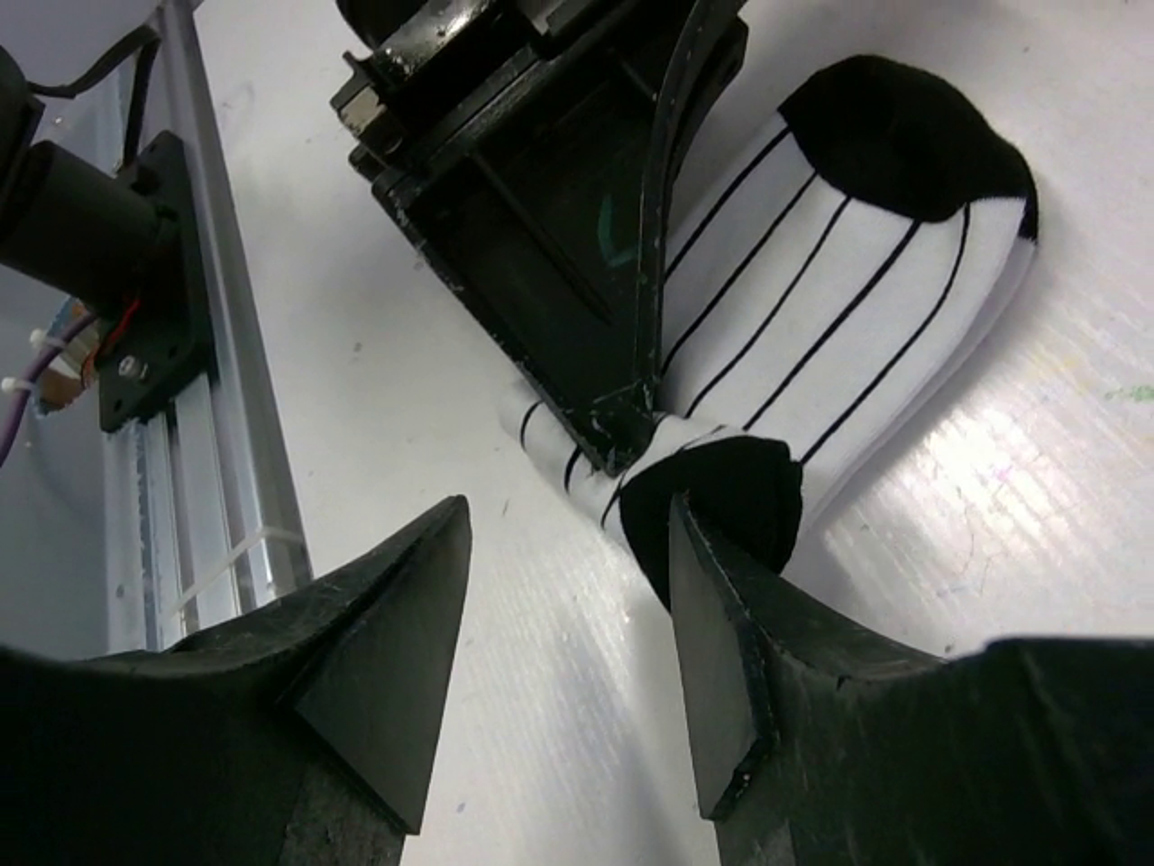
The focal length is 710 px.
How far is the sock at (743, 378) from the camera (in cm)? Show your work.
Real size: about 12.7 cm
Edges: (603, 526), (985, 123)
Apparent size = sqrt((985 - 603)^2 + (526 - 123)^2) = 555 px
Distance from the camera = focal length * real size / apparent size = 710 * 12.7 / 555 = 16.2 cm
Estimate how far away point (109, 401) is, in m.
0.334
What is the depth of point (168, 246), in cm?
35.5
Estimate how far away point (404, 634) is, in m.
0.101
